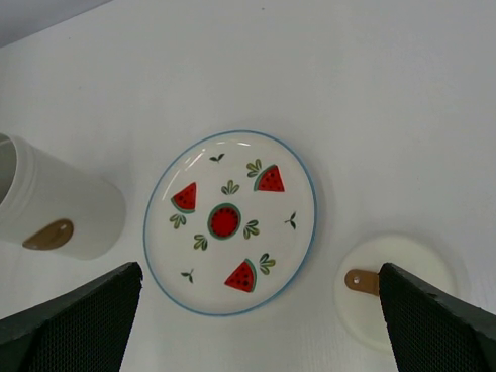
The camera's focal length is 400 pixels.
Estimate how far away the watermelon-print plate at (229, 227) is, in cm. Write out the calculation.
Physical span: about 20.5 cm
Opposite edges: (229, 132), (229, 314)
Span in pixels = 314 - 132 = 182 px
Distance = focal length * physical span / span in pixels = 400 * 20.5 / 182 = 45.1 cm
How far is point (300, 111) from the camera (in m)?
0.449
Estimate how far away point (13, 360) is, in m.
0.074
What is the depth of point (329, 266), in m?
0.389
